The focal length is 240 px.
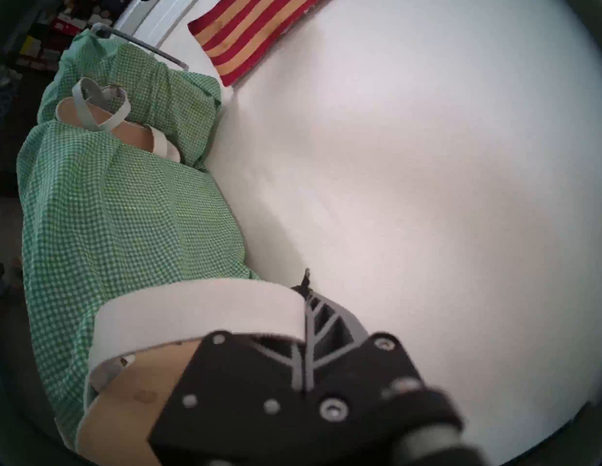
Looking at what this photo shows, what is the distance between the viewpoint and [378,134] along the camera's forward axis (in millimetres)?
382

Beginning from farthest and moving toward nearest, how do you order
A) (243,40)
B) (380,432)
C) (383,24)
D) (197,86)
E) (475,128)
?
1. (243,40)
2. (197,86)
3. (383,24)
4. (475,128)
5. (380,432)

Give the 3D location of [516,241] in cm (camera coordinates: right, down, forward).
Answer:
(29.7, 1.3, 28.4)

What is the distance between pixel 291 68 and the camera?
18.59 inches

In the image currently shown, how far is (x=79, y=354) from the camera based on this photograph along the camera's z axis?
0.149 meters

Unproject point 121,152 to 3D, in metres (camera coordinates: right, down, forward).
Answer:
(-0.280, -0.126, 0.329)

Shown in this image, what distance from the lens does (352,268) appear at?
1.294ft

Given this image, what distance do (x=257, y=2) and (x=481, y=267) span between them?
2.618 ft

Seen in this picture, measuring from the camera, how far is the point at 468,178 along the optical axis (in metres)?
0.317

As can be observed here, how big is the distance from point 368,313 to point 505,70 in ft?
1.467

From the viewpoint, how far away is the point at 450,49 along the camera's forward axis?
0.324 m

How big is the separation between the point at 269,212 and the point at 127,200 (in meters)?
0.252

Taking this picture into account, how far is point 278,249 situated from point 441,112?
0.366 meters

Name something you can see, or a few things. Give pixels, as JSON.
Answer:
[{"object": "white ankle strap", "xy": [200, 311]}]

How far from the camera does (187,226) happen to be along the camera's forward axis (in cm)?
37.1

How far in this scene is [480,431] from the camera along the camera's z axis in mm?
279

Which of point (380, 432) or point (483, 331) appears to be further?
point (483, 331)
